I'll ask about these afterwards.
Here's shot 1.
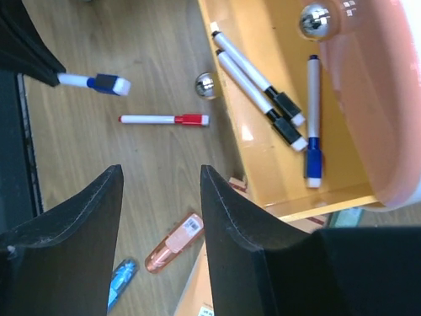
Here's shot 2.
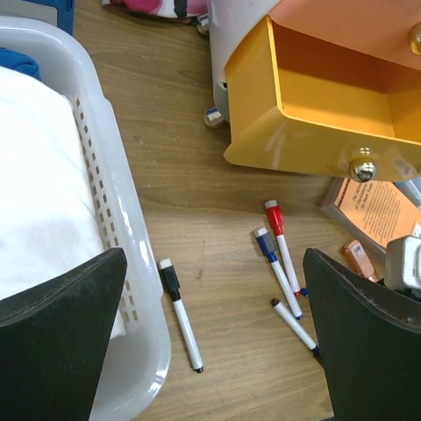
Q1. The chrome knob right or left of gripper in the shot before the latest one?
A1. right

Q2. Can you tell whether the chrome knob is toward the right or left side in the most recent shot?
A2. right

